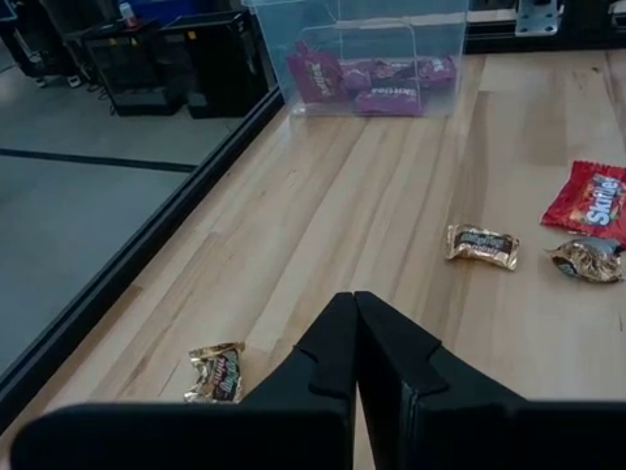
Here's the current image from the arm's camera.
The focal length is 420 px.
An instruction says 'move ___ from the red packet at 611,201 to reach the purple packet at 387,99' in the camera's view. Which word would make it wrong, left or right? Answer: Right.
Would a robot be mistaken if it reported that the purple packet at 387,99 appears right of the red packet at 611,201 in the camera image? Answer: Yes.
Subtracting the camera distance of the red packet at 611,201 from that of the purple packet at 387,99, is the result positive or negative? Answer: Positive.
Sorting items by how far they are from the camera, farthest first, does the red packet at 611,201 come after the purple packet at 387,99? Answer: Yes.
